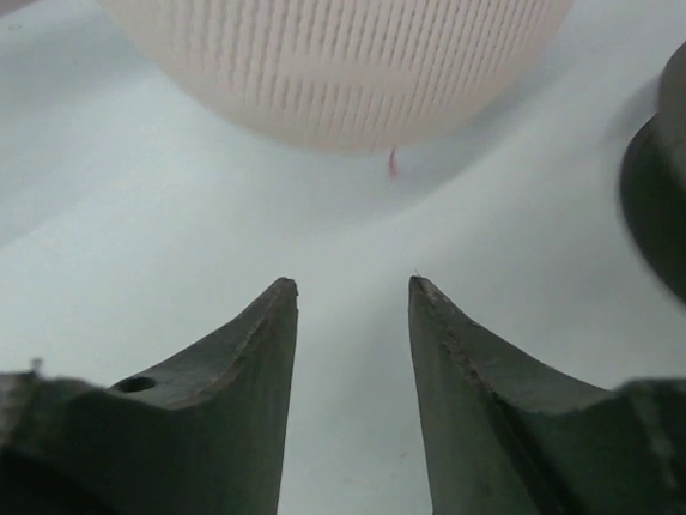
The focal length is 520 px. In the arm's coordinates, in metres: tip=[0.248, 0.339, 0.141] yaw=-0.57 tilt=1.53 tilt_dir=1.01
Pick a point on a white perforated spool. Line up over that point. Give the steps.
White perforated spool: at (347, 42)
Going straight down, the gripper lands at: (386, 420)
Offset right in the image ≈ 0.001 m
Offset up in the image ≈ 0.092 m
Image right, in the arm's axes = (cos(yaw), sin(yaw)) = (cos(-0.57), sin(-0.57)) = (0.842, -0.540)
Image up, in the arm's axes = (-sin(yaw), cos(yaw)) = (0.540, 0.842)
Move = offset right * image right + offset up * image up = 0.001 * (0.842, -0.540) + 0.092 * (0.540, 0.842) = (0.051, 0.077) m
New position = tip + move = (0.248, 0.339) + (0.051, 0.077) = (0.299, 0.416) m
Distance to move = sqrt(0.051^2 + 0.077^2) = 0.092 m
Lined up before the move (within 0.02 m)? 0.092 >= 0.02, so no
